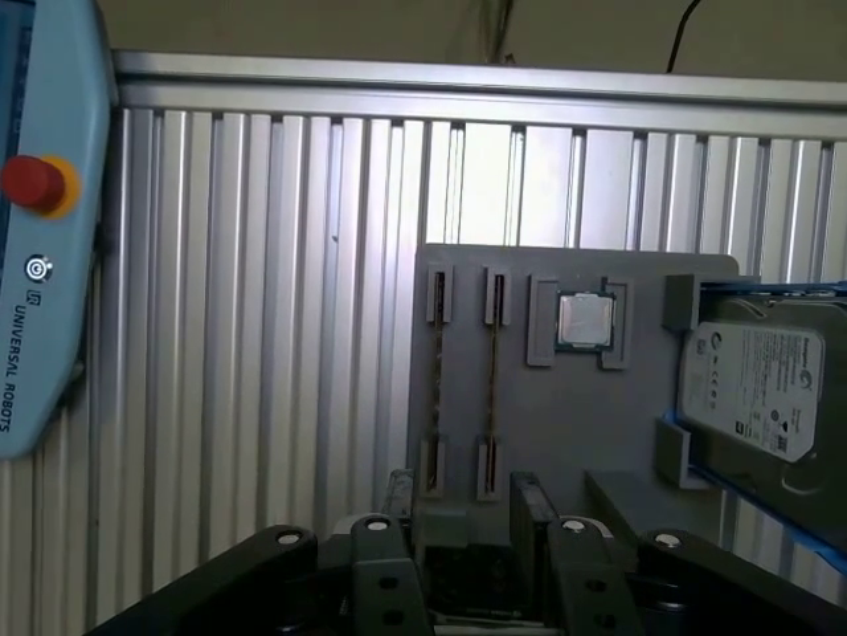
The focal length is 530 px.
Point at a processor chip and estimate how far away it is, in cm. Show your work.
Pixel: (584, 323)
Endpoints: (584, 293), (584, 350)
Apparent size = 350 - 293 = 57 px
Actual size: about 3.5 cm
Depth = focal length * actual size / apparent size = 530 * 3.5 / 57 = 32.5 cm
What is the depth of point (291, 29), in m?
0.431
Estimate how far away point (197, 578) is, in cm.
8.8
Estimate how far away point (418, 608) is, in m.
0.079
